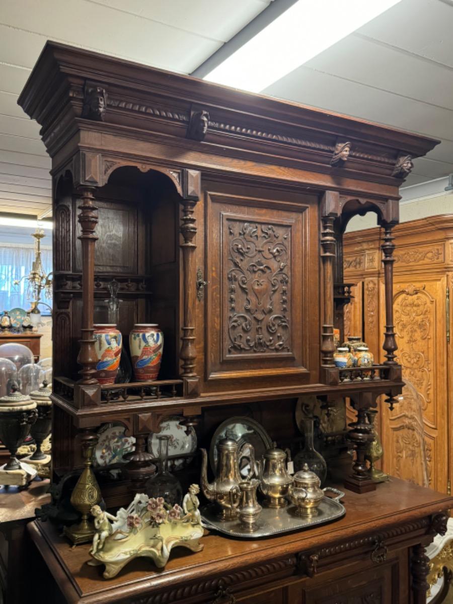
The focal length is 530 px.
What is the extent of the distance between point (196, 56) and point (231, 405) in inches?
55.4

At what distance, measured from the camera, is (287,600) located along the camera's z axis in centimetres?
175

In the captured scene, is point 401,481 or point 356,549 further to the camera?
point 401,481

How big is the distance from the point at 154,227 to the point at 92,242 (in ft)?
1.57

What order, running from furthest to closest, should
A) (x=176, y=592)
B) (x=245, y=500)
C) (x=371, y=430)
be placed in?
1. (x=371, y=430)
2. (x=245, y=500)
3. (x=176, y=592)

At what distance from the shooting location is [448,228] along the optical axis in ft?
12.0

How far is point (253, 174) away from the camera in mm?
1939

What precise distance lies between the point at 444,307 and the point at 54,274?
9.22 feet

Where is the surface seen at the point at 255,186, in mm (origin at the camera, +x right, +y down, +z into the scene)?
(109, -431, 1984)

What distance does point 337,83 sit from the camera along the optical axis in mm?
2365

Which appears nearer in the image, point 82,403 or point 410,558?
point 82,403

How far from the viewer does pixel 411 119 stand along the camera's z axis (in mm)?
2777

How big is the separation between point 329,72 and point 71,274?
1.37m

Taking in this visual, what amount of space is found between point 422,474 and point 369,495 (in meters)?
0.91

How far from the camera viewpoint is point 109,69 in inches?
61.6

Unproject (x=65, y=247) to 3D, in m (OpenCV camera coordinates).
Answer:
(-0.59, -0.20, 1.95)

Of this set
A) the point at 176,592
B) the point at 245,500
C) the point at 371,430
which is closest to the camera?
the point at 176,592

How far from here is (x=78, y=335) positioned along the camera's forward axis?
1.95m

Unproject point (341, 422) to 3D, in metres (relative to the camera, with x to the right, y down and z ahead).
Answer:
(0.55, 0.58, 2.56)

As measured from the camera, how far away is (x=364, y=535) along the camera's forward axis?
1902 millimetres

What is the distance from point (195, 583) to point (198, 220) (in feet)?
3.75

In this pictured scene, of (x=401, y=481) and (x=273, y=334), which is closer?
(x=273, y=334)

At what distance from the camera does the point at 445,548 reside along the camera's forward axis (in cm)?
253
